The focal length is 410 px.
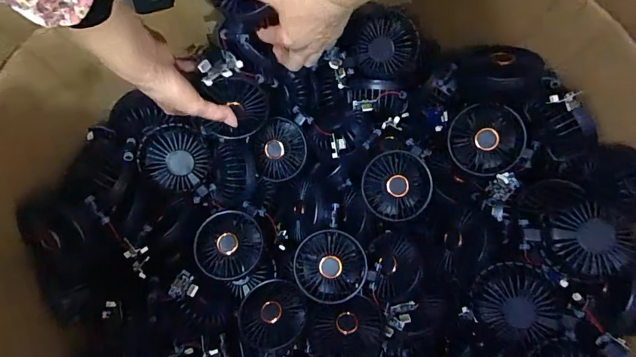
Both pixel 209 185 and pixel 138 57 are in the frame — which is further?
pixel 209 185

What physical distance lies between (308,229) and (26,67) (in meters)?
0.35

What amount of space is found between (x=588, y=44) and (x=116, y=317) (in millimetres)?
595

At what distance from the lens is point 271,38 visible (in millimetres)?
437

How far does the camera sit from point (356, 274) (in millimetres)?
523

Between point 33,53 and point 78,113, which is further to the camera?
point 78,113

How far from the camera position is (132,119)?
486mm

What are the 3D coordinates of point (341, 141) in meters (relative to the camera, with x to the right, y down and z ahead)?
(0.030, -0.048, 0.522)

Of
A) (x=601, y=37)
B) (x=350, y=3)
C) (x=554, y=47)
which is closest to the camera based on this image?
(x=350, y=3)

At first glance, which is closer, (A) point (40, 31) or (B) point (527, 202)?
(A) point (40, 31)

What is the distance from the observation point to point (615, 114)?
0.43 meters

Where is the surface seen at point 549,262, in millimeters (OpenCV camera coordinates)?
(245, 89, 429)

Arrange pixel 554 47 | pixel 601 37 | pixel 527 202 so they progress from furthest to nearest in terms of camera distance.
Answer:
pixel 527 202 > pixel 554 47 > pixel 601 37

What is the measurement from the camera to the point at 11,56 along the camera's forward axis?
36.6 cm

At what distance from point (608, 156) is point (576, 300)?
170 millimetres

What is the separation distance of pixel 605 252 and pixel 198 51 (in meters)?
0.54

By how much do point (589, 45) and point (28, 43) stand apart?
0.55m

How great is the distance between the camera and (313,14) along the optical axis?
38.6 centimetres

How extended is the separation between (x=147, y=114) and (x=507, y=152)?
1.454ft

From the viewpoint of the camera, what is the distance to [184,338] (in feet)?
1.63

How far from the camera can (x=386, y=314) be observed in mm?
514

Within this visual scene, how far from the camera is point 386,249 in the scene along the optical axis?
53.7cm

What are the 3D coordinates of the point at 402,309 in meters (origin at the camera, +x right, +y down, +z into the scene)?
(0.107, 0.166, 0.513)
